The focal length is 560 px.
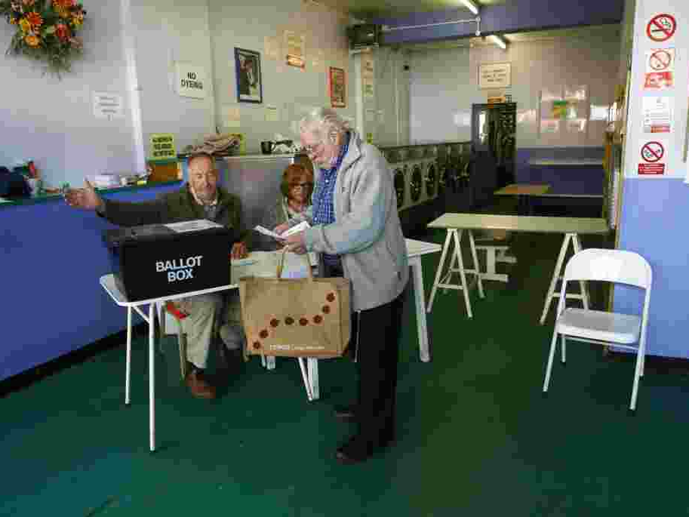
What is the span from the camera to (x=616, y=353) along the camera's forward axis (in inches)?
142

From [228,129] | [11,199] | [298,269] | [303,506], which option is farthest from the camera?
[228,129]

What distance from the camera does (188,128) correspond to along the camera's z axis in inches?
198

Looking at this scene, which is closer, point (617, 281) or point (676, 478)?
point (676, 478)

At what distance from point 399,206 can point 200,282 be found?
4861mm

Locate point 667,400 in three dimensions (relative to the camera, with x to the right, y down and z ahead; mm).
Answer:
(1772, 778, 3045)

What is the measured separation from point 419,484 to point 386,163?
138 cm

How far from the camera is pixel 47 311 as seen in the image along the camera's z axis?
3.63 meters

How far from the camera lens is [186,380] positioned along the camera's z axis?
3.30 m

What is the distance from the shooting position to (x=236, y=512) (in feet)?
7.38

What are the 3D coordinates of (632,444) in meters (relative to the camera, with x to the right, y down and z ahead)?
(1.37, 0.88, 2.63)

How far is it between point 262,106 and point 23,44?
9.65 ft

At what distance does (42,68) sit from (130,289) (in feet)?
7.51

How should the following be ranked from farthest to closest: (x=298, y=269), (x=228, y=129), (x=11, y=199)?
(x=228, y=129)
(x=11, y=199)
(x=298, y=269)

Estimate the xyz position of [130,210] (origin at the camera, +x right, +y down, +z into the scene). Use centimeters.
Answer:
(-119, -26, 310)

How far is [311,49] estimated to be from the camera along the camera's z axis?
23.8ft

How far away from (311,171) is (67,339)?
2.00 meters

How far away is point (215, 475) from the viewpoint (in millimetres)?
2500

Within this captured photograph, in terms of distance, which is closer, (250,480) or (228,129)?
(250,480)

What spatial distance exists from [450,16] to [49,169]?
5.85 metres

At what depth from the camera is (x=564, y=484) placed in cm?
235

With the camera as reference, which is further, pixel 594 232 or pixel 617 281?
pixel 594 232

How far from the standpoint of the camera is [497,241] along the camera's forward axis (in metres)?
5.21
